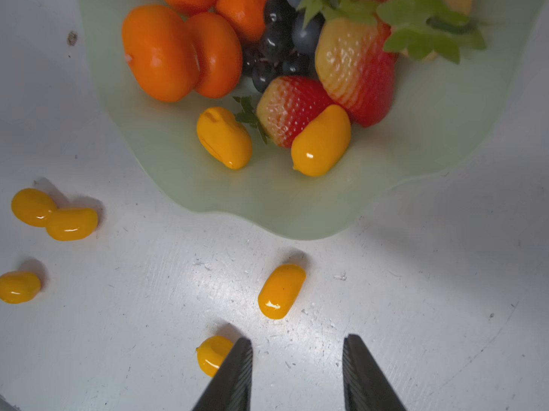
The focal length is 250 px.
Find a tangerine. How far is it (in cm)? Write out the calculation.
Pixel: (160, 53)
Edge pixels: (129, 67), (191, 38)
Span in the image = √((191 − 129)² + (67 − 38)²) = 68 px
Actual span ≈ 3.5 cm
Distance from the camera = focal length × actual span ÷ span in the image = 250 × 3.5 ÷ 68 = 12.9 cm
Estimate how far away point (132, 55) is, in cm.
12.7
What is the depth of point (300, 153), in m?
0.136
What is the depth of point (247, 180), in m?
0.146
